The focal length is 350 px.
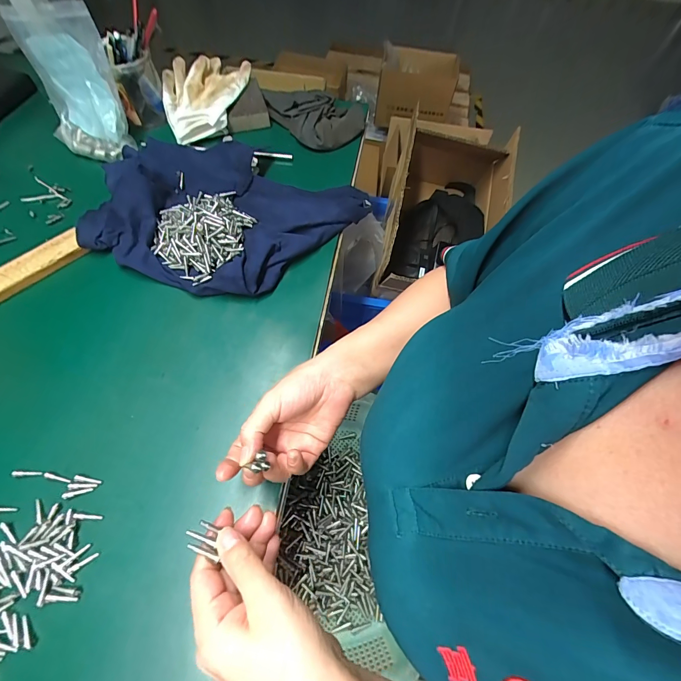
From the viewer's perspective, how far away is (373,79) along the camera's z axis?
2047mm

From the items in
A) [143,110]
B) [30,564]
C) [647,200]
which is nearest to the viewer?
[647,200]

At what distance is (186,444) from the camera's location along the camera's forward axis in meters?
0.346

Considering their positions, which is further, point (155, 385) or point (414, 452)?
point (155, 385)

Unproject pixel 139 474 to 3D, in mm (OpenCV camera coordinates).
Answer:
(-193, 129, 331)

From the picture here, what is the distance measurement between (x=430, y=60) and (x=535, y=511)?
168.9cm

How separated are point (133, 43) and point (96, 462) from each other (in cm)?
53.7

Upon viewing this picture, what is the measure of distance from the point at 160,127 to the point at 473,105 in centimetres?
176.7

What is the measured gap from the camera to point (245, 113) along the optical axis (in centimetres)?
54.7

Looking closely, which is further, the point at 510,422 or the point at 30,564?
the point at 30,564

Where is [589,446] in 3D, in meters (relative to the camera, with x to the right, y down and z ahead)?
(0.111, 0.048, 0.154)

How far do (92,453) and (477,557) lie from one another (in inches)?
13.77

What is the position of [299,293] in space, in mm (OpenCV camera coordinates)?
(-51, -59, 434)

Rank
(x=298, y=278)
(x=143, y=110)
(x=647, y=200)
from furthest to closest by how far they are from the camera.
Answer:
(x=143, y=110), (x=298, y=278), (x=647, y=200)

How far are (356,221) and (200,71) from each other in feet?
1.218

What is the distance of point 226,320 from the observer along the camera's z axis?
41.0 centimetres

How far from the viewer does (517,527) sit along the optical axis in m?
0.165

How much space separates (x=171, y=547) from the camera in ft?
1.007

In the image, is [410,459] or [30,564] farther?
[30,564]

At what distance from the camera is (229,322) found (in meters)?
0.409

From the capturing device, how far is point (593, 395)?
152 millimetres

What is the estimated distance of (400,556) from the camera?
8.06 inches

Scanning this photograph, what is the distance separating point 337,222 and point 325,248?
0.132ft
